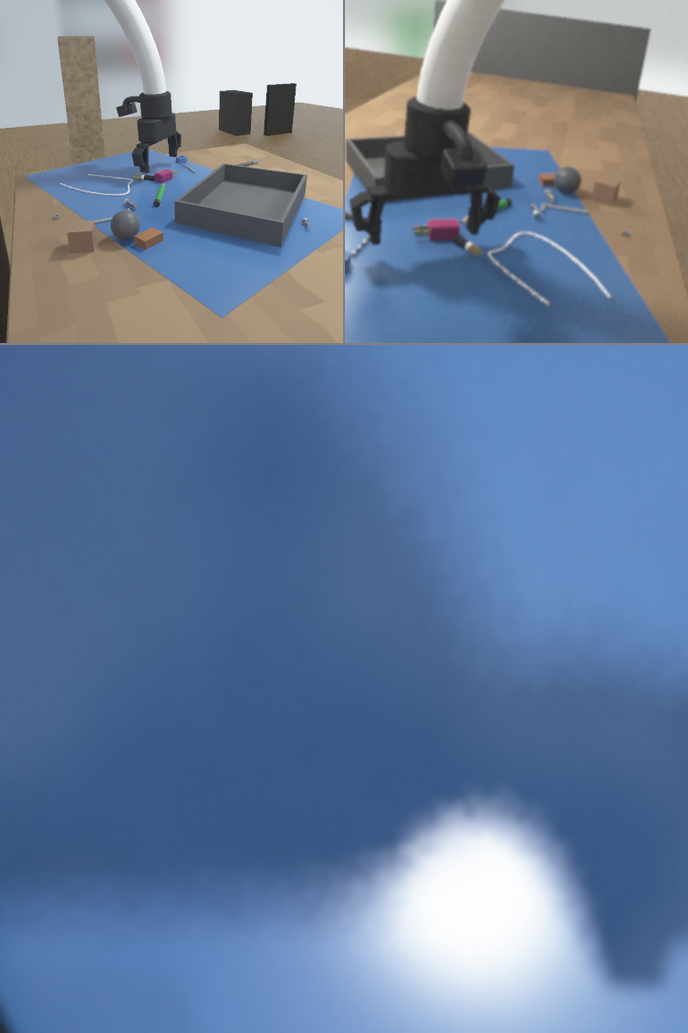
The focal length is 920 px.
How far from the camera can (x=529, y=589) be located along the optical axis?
129 millimetres

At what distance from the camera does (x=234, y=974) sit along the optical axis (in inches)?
5.42

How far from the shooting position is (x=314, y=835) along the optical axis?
13.4 centimetres

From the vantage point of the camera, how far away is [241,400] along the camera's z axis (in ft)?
0.394

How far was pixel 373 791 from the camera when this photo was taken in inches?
5.24

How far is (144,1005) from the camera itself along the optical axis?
0.138 meters
